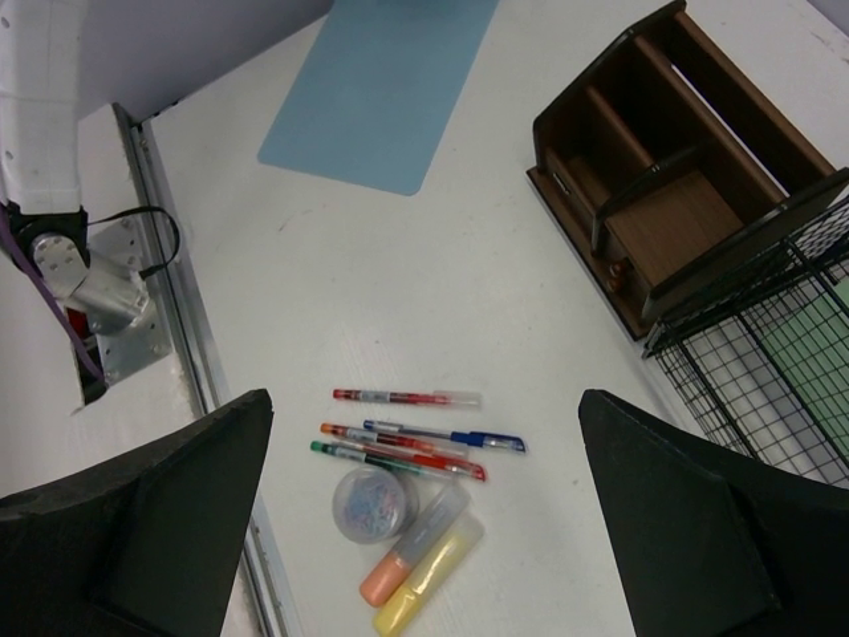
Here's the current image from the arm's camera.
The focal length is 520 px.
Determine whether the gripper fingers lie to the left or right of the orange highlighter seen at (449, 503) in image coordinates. Left.
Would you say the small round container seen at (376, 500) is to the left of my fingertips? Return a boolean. True
